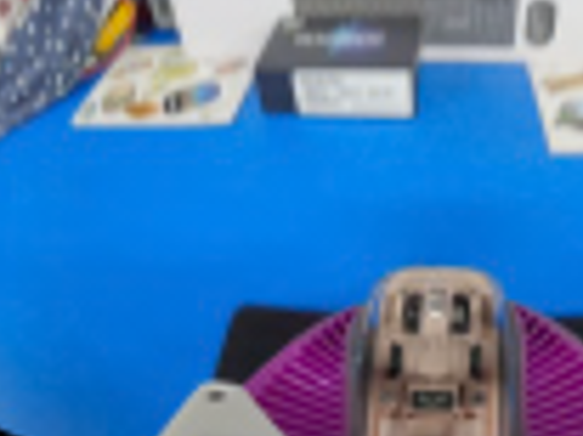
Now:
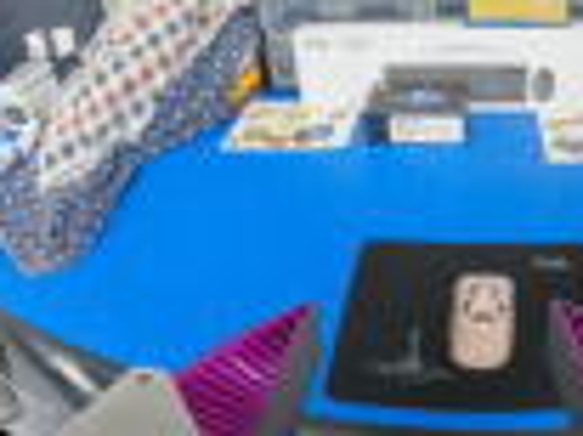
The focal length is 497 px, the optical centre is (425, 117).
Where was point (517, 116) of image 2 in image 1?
[499, 69]
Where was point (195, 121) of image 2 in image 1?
[47, 85]
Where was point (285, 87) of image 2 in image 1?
[167, 30]
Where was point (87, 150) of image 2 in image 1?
out of view
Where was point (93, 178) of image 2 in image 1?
out of view
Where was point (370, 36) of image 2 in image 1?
out of view
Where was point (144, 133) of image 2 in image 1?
out of view
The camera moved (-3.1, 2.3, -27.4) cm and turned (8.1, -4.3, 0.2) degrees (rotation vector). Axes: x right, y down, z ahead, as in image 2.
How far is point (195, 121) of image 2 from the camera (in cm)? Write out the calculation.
Match in image 1: (47, 85)
Lens distortion: too large to triangulate
Depth by eye ≈ 76.2 cm
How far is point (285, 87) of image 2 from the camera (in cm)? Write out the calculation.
Match in image 1: (167, 30)
Lens distortion: too large to triangulate
Depth by eye ≈ 91.1 cm
